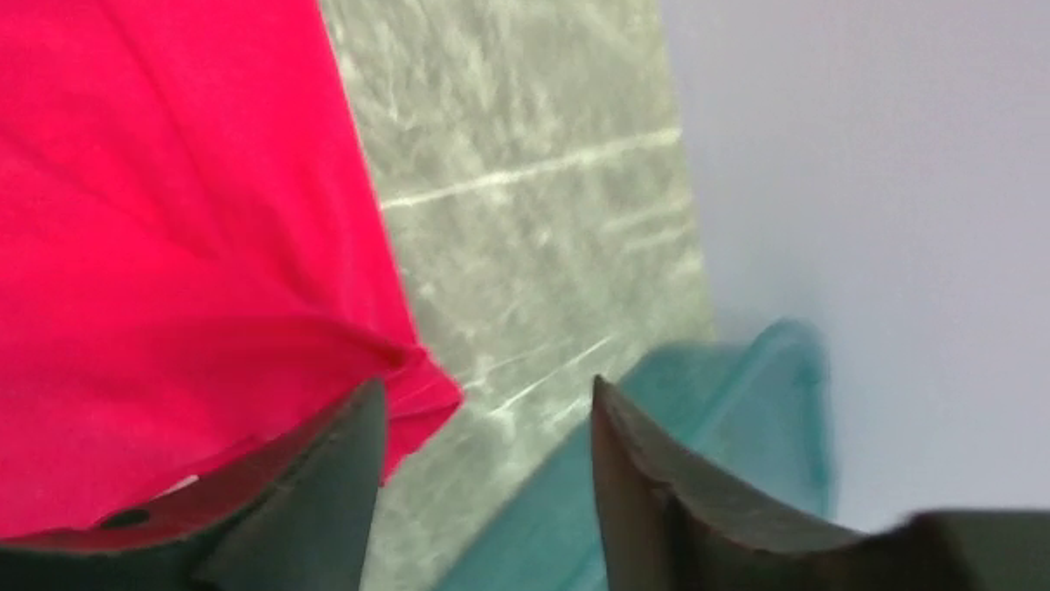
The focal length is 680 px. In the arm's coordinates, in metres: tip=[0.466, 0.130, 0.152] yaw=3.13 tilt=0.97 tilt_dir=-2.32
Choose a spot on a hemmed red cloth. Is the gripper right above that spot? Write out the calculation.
Hemmed red cloth: at (170, 279)
Going straight down, the gripper lands at: (249, 311)
Gap right in the image ~ -0.024 m
Gap up in the image ~ 0.015 m
Image right, in the arm's axes = (cos(yaw), sin(yaw)) = (cos(3.13), sin(3.13)) = (-1.000, 0.012)
Image up, in the arm's axes = (-sin(yaw), cos(yaw)) = (-0.012, -1.000)
Move = gap right * image right + gap up * image up = -0.024 * (-1.000, 0.012) + 0.015 * (-0.012, -1.000) = (0.024, -0.015) m
Target = tip + move = (0.466, 0.130) + (0.024, -0.015) = (0.490, 0.115) m
Distance to move = sqrt(0.024**2 + (-0.015)**2) = 0.028 m
Lined up (within 0.02 m)? 0.028 >= 0.02, so no
